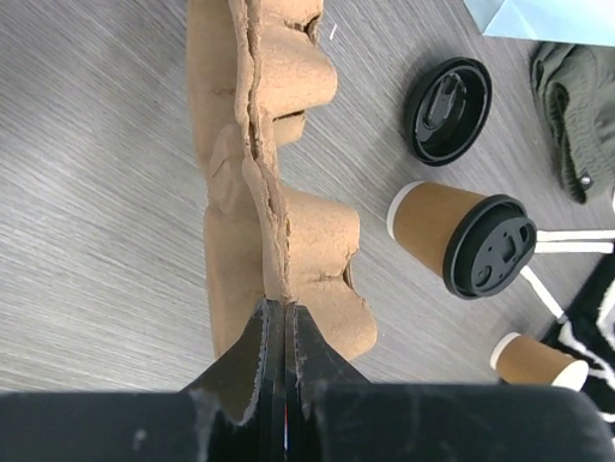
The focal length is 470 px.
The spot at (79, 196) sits 28.0 centimeters from the camera.
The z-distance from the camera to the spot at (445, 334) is 56.7 centimeters.
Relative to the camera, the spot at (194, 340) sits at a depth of 36.7 centimeters.
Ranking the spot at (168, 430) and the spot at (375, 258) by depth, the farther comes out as the spot at (375, 258).
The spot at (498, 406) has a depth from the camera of 3.3 centimeters.
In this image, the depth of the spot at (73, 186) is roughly 27.6 centimeters.
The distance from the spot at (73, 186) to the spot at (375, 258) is 27.1 centimeters.
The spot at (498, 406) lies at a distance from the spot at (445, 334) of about 56.6 centimeters.
